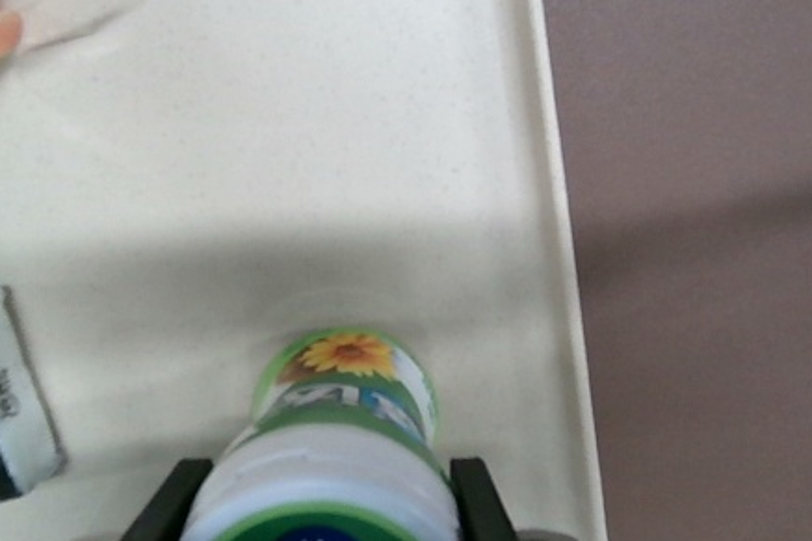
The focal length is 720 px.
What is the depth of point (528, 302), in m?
0.198
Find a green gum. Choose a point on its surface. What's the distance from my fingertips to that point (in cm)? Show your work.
Where the fingertips would meet: pixel (336, 485), depth ≈ 15.5 cm
Green gum: pixel (329, 489), depth ≈ 11.4 cm
Ahead = object depth − fingertip depth = 11.4 − 15.5 = -4.1 cm
Right of the fingertips ≈ 0.1 cm
Down from the fingertips ≈ -1.3 cm
Straight-line distance = √(ahead² + right² + down²) = √((-4.1)² + 0.1² + (-1.3)²) = 4.3 cm
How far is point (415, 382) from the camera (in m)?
0.184
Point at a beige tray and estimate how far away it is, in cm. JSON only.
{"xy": [337, 129], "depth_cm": 19.1}
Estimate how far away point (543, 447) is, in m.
0.204
